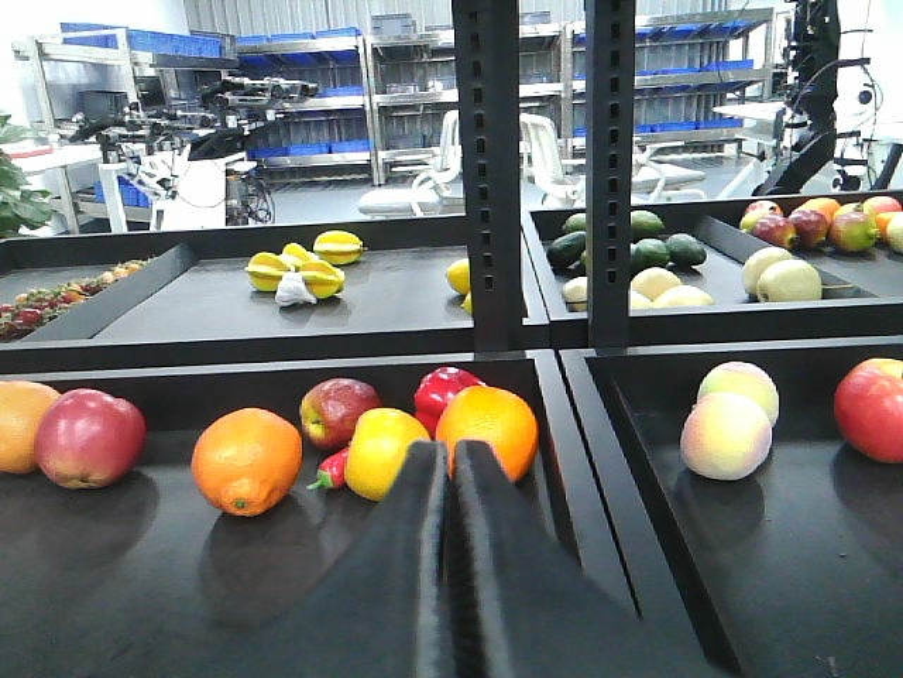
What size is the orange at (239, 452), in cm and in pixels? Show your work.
True size ~ 9.0 cm
Opposite edges: (211, 424), (284, 497)
Size in the image = sqrt((284 - 211)**2 + (497 - 424)**2) = 103 px
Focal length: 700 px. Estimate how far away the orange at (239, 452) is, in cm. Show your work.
Distance = focal length * true size / size in the image = 700 * 9.0 / 103 = 61.2 cm
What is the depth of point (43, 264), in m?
1.534
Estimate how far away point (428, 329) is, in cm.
84.5
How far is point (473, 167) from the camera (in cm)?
71.3
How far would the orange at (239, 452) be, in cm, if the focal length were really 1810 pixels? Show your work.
Distance = focal length * true size / size in the image = 1810 * 9.0 / 103 = 158.2 cm
